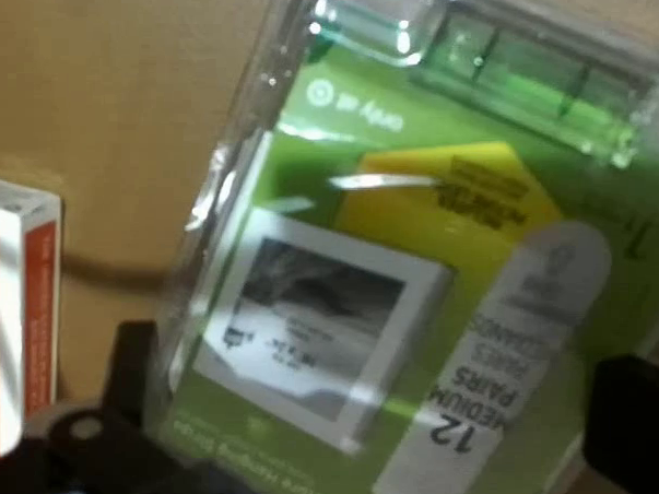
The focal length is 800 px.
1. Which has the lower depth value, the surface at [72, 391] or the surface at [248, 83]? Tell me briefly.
The surface at [248, 83] is nearer the lens.
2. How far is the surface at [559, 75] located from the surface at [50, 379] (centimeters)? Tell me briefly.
approx 14.3 cm
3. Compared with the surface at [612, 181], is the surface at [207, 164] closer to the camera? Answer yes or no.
no
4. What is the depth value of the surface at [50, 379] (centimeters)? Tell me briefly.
The surface at [50, 379] sits about 20.6 cm away.
